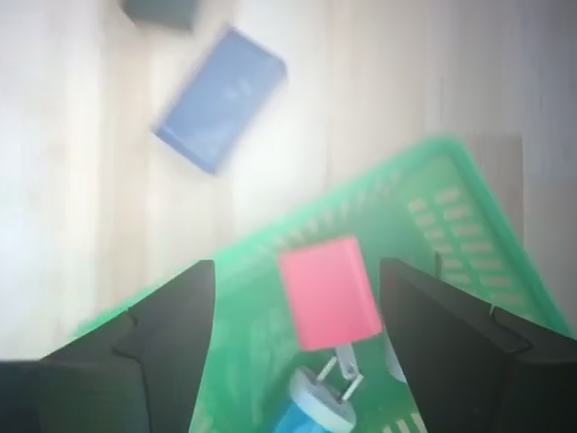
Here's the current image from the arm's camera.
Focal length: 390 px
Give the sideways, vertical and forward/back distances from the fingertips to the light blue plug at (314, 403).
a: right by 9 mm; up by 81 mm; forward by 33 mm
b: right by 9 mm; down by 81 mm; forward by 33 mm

b

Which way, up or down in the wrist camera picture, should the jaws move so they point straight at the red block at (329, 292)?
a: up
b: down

b

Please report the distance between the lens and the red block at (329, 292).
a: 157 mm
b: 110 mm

a

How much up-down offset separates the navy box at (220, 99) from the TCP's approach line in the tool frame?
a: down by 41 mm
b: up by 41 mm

b

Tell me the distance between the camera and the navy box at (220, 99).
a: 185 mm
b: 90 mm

a

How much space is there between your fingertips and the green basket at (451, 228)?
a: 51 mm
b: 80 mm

b

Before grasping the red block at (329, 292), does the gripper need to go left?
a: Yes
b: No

b

